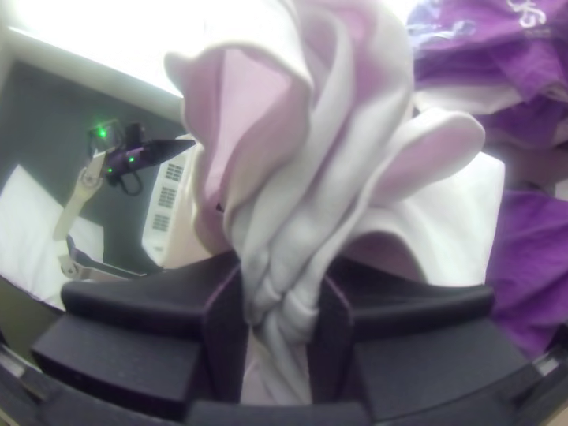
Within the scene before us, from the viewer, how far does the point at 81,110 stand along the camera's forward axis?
4.209 feet

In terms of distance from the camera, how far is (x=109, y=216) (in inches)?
47.59

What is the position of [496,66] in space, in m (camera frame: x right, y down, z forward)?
(0.187, -0.119, 0.154)

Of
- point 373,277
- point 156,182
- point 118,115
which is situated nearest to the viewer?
point 373,277

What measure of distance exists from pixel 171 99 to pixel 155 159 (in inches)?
40.20

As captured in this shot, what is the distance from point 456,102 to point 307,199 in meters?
0.230

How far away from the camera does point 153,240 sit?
1.245 m

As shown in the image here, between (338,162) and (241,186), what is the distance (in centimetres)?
3.0

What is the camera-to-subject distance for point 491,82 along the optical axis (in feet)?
0.558

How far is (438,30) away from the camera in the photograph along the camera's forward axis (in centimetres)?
19.0

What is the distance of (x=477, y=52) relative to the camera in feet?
0.528

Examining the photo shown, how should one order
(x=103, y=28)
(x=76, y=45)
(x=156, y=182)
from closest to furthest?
(x=103, y=28) < (x=76, y=45) < (x=156, y=182)

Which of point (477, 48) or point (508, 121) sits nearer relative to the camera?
point (477, 48)

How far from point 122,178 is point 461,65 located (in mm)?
617

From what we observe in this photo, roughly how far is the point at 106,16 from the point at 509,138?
47.71 inches

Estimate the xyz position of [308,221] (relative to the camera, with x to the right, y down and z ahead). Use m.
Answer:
(0.007, 0.002, 0.075)

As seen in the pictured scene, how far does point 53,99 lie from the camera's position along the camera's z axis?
114.5cm

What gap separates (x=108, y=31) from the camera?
69.4cm

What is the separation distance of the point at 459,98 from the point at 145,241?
4.476ft

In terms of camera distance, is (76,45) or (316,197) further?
(76,45)

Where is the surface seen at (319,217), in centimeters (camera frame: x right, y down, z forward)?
(1.0, 0.1, 7.5)

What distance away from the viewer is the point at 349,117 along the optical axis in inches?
2.87

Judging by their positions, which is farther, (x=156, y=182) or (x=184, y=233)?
(x=156, y=182)
